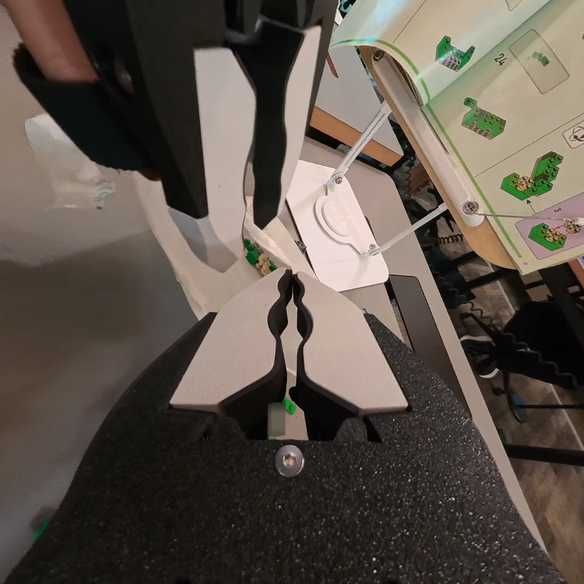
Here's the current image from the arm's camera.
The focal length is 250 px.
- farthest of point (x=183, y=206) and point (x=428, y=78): point (x=428, y=78)
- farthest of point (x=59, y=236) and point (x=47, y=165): point (x=59, y=236)
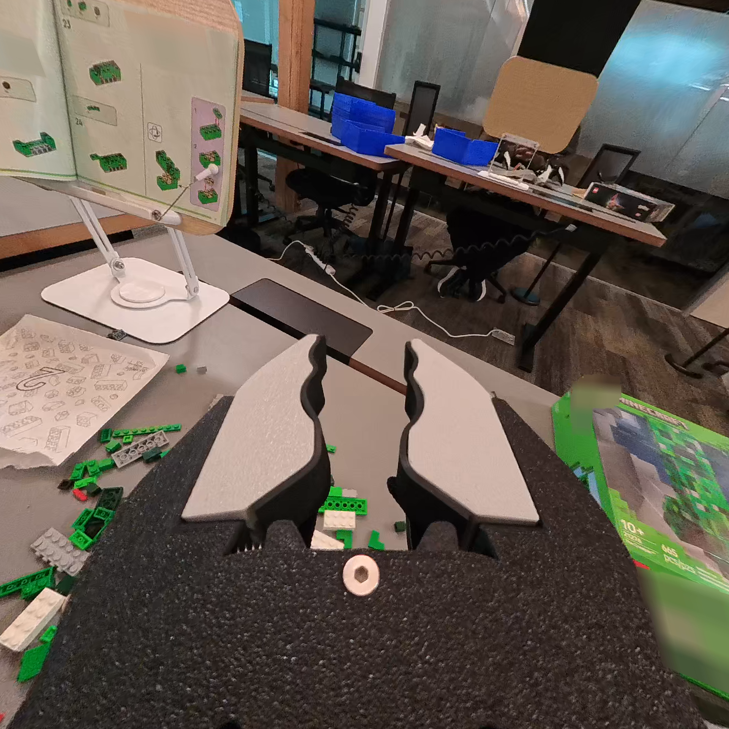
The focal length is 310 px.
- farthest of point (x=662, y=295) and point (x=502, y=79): point (x=662, y=295)
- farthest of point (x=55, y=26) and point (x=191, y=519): point (x=55, y=26)
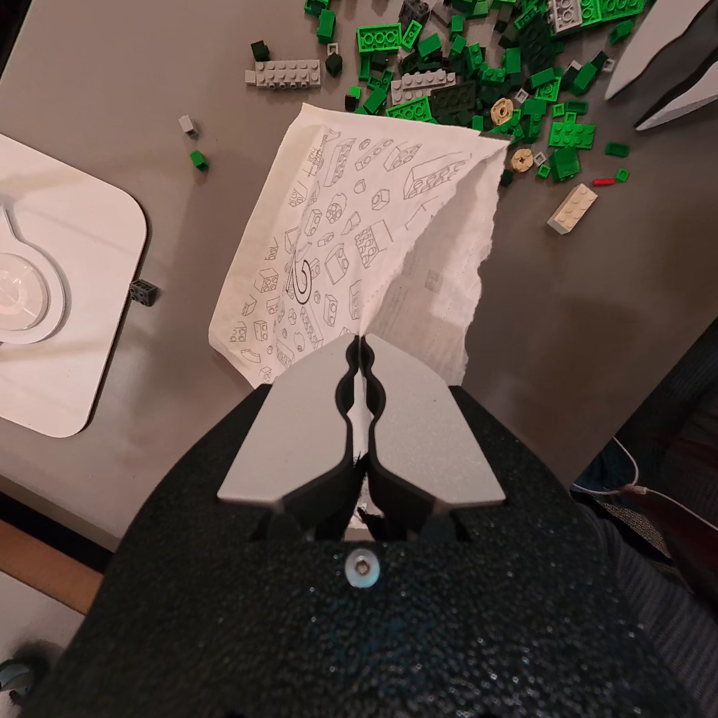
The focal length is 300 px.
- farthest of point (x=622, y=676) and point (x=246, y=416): point (x=246, y=416)
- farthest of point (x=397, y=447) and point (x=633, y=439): point (x=633, y=439)
